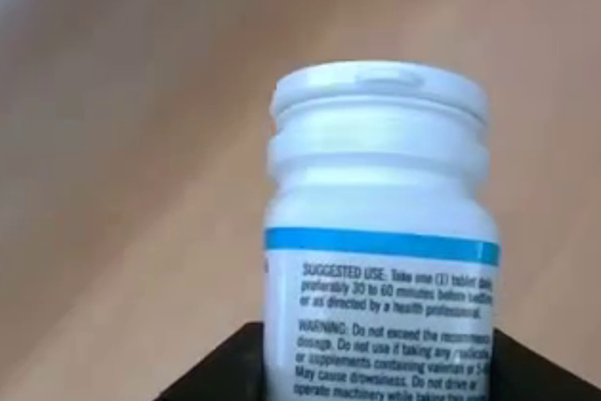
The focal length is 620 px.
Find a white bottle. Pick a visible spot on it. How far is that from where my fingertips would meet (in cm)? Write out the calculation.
Where the fingertips would meet: at (370, 364), depth ≈ 11.0 cm
White bottle: at (378, 317), depth ≈ 8.4 cm
Ahead = object depth - fingertip depth = 8.4 - 11.0 = -2.6 cm
Right of the fingertips ≈ -0.1 cm
Down from the fingertips ≈ -1.1 cm
Total distance = √(ahead² + right² + down²) = √((-2.6)² + (-0.1)² + (-1.1)²) = 2.8 cm
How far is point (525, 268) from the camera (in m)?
0.244
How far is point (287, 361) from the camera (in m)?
0.086
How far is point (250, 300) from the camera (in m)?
0.240
